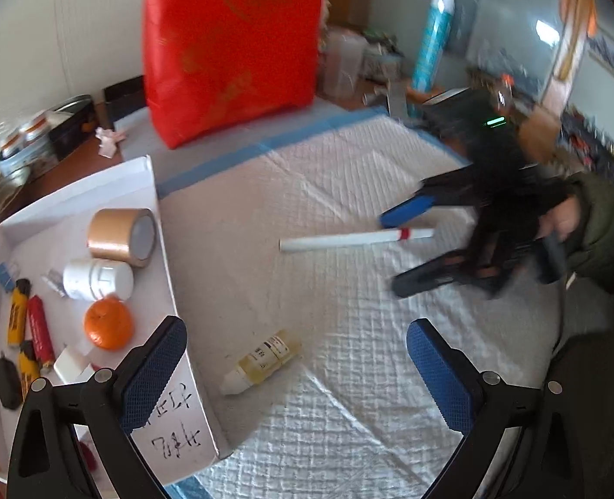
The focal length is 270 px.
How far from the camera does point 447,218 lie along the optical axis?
0.979 ft

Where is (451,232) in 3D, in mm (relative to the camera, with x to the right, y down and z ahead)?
(171, -20, 284)

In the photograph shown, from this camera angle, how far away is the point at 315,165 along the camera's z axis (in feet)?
1.081

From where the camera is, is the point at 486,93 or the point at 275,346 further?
the point at 275,346

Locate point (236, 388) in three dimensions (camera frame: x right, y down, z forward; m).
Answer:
(-0.045, 0.090, 0.154)

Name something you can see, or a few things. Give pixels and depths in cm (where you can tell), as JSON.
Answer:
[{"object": "tall red bag", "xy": [230, 47], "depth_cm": 26.1}, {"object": "small yellow bottle", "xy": [263, 362], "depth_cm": 16.2}, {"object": "white box", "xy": [161, 243]}, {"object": "white jar", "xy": [98, 280], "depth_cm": 16.0}, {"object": "tape roll", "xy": [122, 236], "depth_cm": 17.4}, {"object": "long white tube", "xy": [356, 241], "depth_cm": 25.3}]

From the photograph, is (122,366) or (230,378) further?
(230,378)

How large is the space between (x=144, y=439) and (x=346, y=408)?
146 millimetres

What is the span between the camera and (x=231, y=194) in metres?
0.281

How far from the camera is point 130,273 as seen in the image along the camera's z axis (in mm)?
186

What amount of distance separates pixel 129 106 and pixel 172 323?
48.5cm

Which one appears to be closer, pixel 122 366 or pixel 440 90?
pixel 122 366

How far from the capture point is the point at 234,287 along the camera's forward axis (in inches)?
8.36

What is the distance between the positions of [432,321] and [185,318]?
8.10 inches

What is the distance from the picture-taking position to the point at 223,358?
0.577ft

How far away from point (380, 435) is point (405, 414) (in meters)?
0.025

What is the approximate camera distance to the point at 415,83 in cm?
63.0

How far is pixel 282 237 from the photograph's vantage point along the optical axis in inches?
9.89
